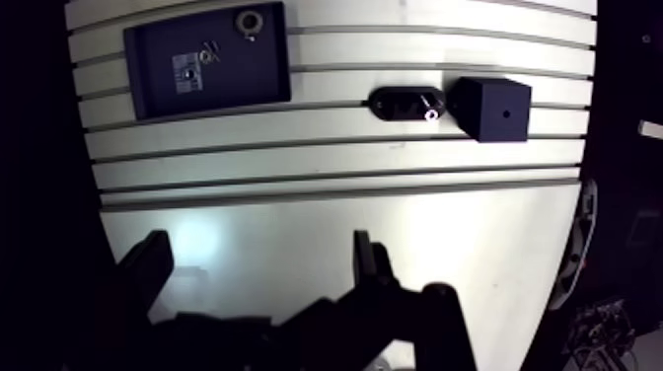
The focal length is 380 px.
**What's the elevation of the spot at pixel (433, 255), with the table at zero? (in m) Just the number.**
0.000

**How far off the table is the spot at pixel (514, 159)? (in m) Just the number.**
0.000

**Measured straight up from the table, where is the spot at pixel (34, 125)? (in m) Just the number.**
0.020

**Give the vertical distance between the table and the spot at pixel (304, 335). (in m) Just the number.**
0.421

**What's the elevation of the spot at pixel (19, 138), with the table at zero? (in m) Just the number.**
0.046

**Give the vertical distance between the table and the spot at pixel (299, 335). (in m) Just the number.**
0.421

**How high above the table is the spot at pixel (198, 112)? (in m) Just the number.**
0.021

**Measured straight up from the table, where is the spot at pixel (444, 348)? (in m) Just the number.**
0.426

